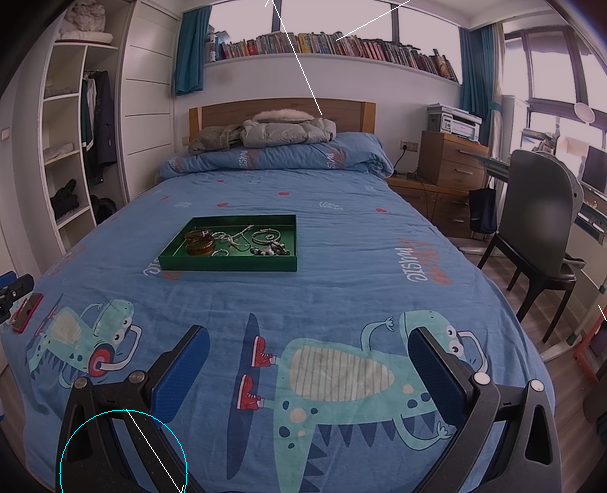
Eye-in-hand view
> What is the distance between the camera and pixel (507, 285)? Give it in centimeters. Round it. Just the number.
122
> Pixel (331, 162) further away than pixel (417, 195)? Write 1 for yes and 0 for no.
0
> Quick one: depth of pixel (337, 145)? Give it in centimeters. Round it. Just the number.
137
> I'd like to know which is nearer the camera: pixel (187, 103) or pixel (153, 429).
pixel (153, 429)
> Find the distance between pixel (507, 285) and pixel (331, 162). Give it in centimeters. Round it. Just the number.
152
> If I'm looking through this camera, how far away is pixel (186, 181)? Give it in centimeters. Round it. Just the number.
117
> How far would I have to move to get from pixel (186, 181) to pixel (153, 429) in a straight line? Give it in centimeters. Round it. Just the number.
140
